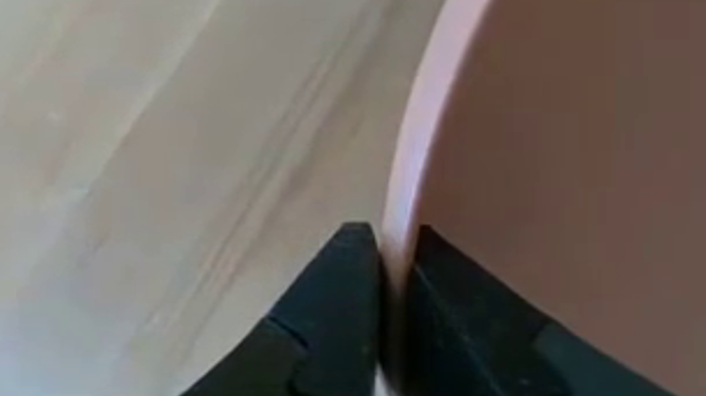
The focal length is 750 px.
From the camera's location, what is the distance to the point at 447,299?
81mm

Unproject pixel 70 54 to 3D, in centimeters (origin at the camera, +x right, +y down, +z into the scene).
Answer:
(-11.4, -5.8, 29.4)

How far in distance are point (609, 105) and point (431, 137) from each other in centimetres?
3.6

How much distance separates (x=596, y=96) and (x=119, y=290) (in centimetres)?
22.7

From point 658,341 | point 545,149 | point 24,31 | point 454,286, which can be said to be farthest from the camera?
point 24,31

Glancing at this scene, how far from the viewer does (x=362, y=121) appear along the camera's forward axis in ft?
1.038

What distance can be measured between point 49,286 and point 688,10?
25.1 cm

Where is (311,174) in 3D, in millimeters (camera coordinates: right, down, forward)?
(-17, -10, 312)

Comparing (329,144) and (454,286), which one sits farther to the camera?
(329,144)

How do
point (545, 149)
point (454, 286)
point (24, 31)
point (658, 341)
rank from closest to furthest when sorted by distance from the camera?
point (454, 286), point (545, 149), point (658, 341), point (24, 31)

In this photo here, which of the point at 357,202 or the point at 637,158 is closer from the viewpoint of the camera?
the point at 637,158

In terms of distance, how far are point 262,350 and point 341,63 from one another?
0.257m

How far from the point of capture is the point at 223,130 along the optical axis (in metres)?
0.305

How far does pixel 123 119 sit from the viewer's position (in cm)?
29.8

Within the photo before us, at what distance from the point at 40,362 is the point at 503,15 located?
251 mm

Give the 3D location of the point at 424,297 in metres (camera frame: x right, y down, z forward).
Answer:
(0.008, 0.011, 0.085)

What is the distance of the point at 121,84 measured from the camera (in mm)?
298

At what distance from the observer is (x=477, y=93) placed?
108mm

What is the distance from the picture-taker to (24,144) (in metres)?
0.291

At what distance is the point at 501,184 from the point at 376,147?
203 millimetres

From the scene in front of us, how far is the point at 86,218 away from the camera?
295 mm

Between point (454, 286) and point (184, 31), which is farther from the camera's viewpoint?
point (184, 31)

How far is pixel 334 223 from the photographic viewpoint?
31.3 centimetres
